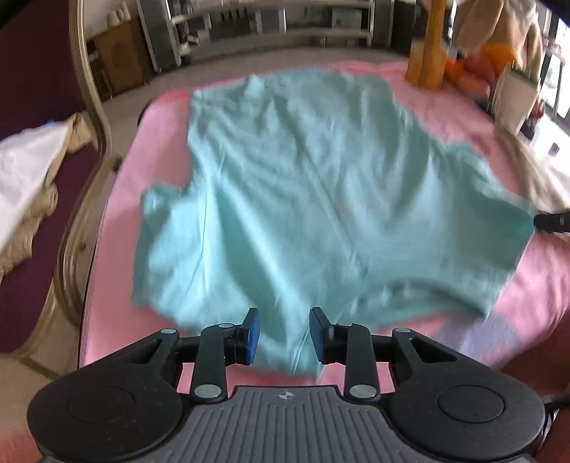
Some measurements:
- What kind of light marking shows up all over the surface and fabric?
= pale, blurry spots
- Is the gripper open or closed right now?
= open
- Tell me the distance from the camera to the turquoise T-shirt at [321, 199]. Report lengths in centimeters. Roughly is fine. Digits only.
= 26
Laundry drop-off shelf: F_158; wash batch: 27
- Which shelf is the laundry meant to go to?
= It goes to shelf F_158.
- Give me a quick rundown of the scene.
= A piece of turquoise fabric that looks like a garment lies across a pink surface, with two black gripper fingers in the foreground. There's clutter around the edges, including some orange items at the upper right.
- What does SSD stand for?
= solid-state drive
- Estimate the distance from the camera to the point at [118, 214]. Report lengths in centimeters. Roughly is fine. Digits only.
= 27
